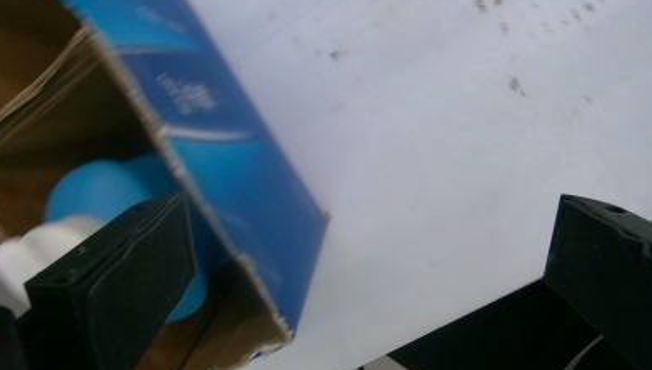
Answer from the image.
(1) Has the spot at pixel (x=627, y=19) got more than 20 centimeters of space between it and the camera?
Solution: Yes.
(2) Depth to the blue ball at (x=104, y=197), please. (in centimetres) Tell me briefly.
Solution: The blue ball at (x=104, y=197) appears at a camera distance of 15.5 centimeters.
(3) Can you measure the spot at pixel (x=127, y=174) to the blue ball at (x=104, y=197) in centimetres? Tell me briefly.
Solution: Going straight from the spot at pixel (x=127, y=174) to the blue ball at (x=104, y=197) covers 1.3 centimeters.
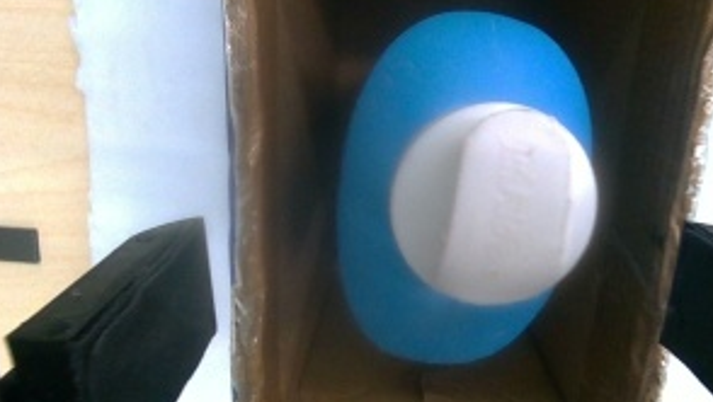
(4) Has the white cap at (x=493, y=207) got more than 10 centimeters of space between it and the camera?
Solution: No.
(5) Depth to the spot at pixel (x=660, y=83), please. (in centimetres) Tell me briefly.
Solution: The spot at pixel (x=660, y=83) appears at a camera distance of 11.6 centimeters.
(6) Can you measure the white cap at (x=493, y=207) to the spot at pixel (x=35, y=202) in centimetres? Tell me briefly.
Solution: Going straight from the white cap at (x=493, y=207) to the spot at pixel (x=35, y=202) covers 31.5 centimeters.
